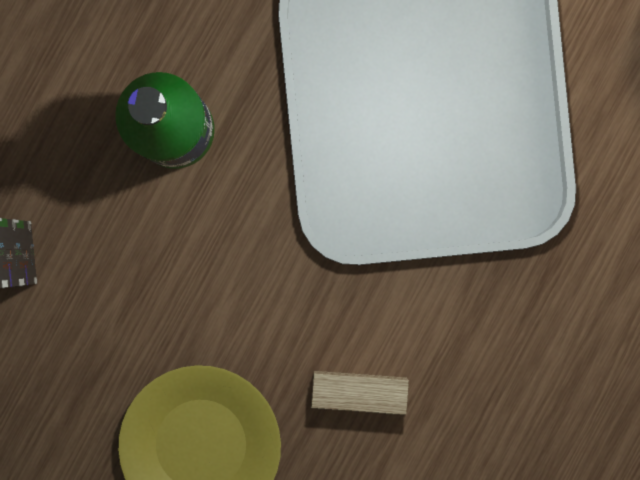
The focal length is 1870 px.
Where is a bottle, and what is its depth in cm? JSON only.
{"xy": [164, 120], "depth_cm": 155.2}
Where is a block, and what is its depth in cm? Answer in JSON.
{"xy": [360, 392], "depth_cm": 177.2}
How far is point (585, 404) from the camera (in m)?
1.815
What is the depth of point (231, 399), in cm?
180.6
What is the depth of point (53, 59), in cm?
181.7
